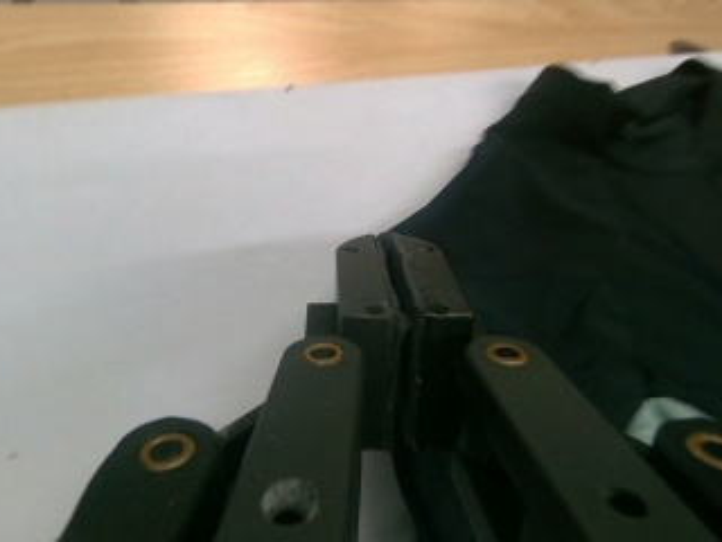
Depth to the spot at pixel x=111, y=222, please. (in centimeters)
16.6
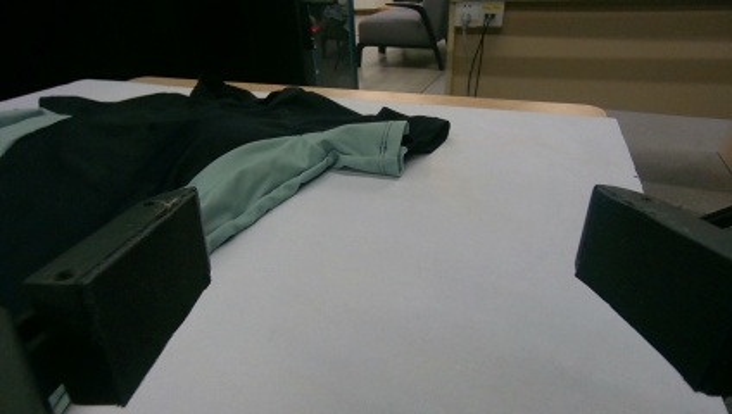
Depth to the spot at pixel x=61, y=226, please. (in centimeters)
24.6
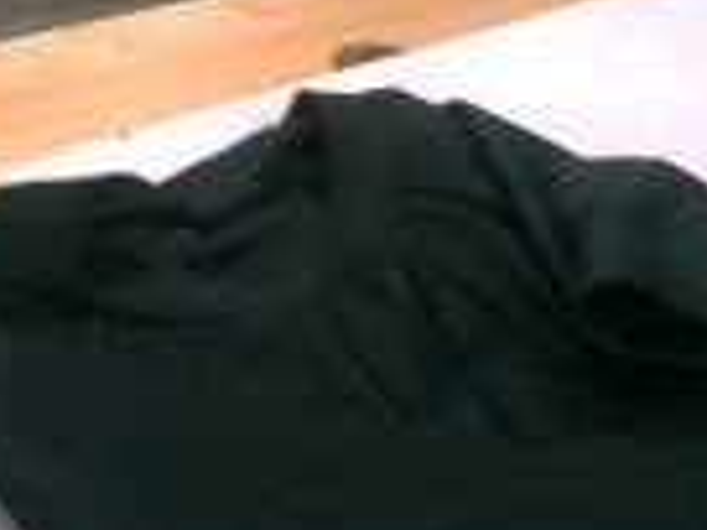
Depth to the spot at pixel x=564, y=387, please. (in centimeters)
28.9
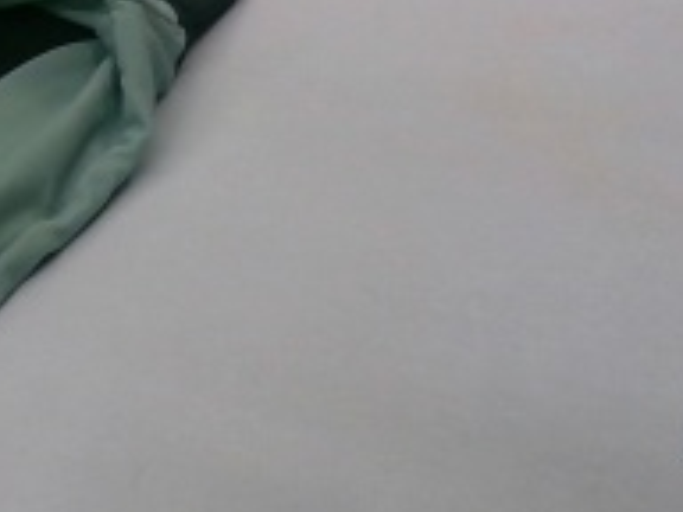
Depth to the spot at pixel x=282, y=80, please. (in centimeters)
30.0
